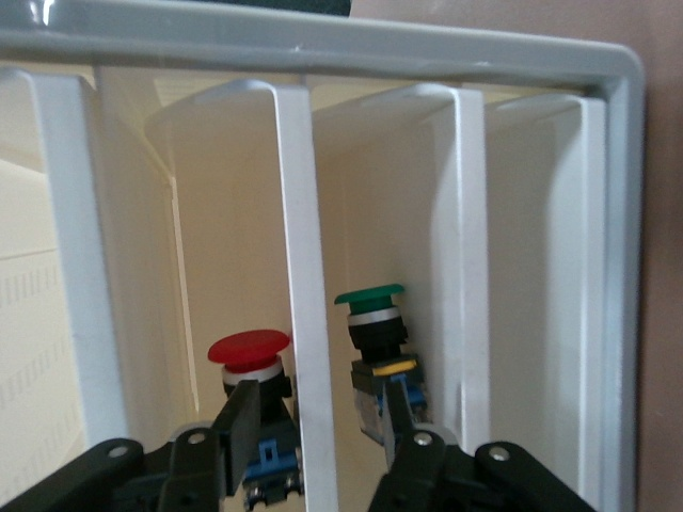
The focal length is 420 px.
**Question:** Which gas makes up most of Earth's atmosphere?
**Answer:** Nitrogen makes up most of it, at about 78 percent.

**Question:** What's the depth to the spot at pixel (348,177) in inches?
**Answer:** 10.9

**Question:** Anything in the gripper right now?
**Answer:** The black fingers are right up against the red- and green-capped push buttons, but I can't tell whether either is firmly gripped.

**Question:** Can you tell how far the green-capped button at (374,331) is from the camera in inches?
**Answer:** 8.6

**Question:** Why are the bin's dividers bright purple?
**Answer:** They're not purple, they're white.

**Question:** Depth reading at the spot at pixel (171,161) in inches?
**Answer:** 11.3

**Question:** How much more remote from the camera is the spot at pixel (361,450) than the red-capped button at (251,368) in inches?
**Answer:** 2.5

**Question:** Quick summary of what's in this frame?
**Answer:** A light-coloured bin with several dividers, with a red-capped and a green-capped push button in separate compartments next to black gripper fingers.

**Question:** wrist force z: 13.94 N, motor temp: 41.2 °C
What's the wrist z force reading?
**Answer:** The wrist z force reads 13.94 N.

